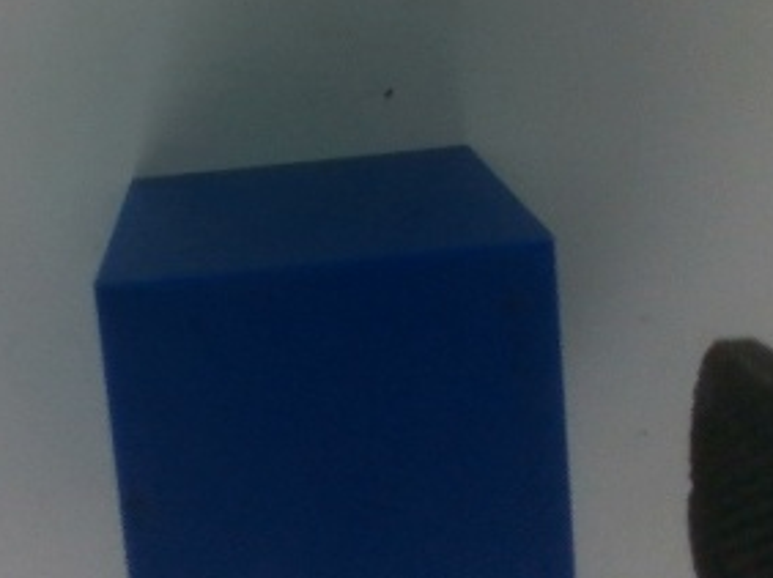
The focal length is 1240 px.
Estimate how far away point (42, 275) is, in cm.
17.6
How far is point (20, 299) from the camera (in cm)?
17.7
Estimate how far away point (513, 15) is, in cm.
16.9
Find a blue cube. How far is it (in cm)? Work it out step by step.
Pixel: (330, 291)
Endpoints: (111, 413), (560, 377)
Apparent size = sqrt((560 - 111)**2 + (413 - 377)**2) = 450 px
Actual size ~ 4.9 cm
Depth = focal length * actual size / apparent size = 1240 * 4.9 / 450 = 13.5 cm
